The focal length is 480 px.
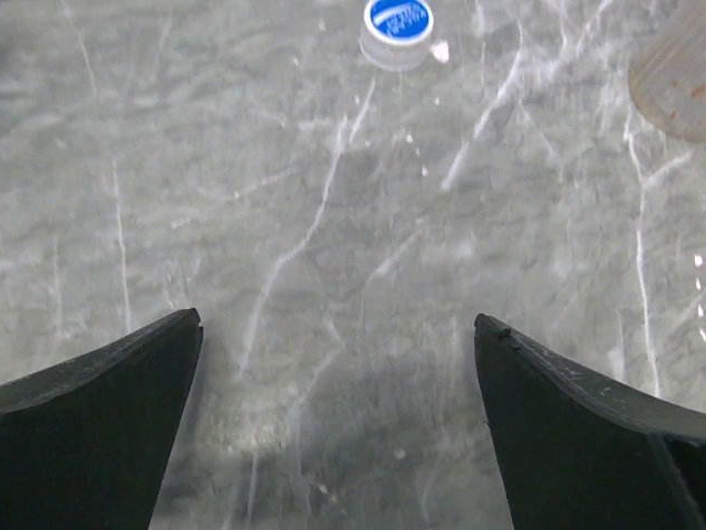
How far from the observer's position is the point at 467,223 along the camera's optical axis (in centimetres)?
18.2

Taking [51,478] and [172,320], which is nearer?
[51,478]

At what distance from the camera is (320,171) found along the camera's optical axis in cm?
18.6

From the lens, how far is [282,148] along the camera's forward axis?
18.8cm

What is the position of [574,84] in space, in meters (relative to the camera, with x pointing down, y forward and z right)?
(-0.079, 0.208, 0.097)

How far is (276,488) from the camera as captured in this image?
14.7cm

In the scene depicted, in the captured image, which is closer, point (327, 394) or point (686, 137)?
point (327, 394)

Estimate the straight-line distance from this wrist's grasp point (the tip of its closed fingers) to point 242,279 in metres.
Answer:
0.041

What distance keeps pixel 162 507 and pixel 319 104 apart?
0.156 m

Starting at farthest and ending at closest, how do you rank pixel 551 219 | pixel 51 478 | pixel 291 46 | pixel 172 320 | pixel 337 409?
pixel 291 46 > pixel 551 219 > pixel 337 409 > pixel 172 320 > pixel 51 478

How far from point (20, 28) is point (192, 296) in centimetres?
14.5

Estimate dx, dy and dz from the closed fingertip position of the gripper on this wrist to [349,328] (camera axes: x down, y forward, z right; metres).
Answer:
(0.004, 0.016, 0.004)

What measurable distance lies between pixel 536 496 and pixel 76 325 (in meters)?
0.149

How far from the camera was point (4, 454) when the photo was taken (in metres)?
0.068

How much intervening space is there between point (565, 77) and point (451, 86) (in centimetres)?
5.2

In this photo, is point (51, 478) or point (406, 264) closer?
point (51, 478)

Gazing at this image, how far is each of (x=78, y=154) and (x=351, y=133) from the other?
4.17 inches

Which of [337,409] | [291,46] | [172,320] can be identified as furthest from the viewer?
[291,46]

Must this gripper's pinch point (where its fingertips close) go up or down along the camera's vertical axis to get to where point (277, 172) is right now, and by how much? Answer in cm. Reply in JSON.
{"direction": "up", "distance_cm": 5.4}

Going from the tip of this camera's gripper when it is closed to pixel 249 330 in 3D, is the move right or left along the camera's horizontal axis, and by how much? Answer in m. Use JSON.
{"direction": "left", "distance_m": 0.030}

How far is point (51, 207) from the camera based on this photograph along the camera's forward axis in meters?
0.175

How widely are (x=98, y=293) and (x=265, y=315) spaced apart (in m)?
0.058

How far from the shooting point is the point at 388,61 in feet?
0.659

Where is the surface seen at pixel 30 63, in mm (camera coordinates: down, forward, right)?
(-83, 195, -133)

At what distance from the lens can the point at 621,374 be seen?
0.543 ft

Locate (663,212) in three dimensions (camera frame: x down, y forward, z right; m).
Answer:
(-0.021, 0.189, 0.124)

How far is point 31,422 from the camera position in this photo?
0.239 feet
